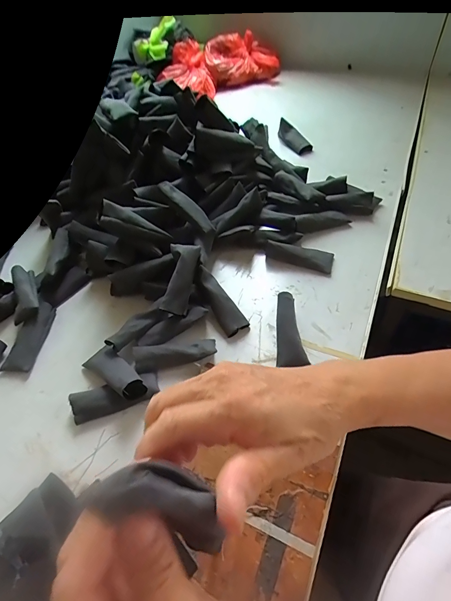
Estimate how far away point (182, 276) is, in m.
0.449
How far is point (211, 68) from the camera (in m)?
0.920
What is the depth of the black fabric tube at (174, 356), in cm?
43.3
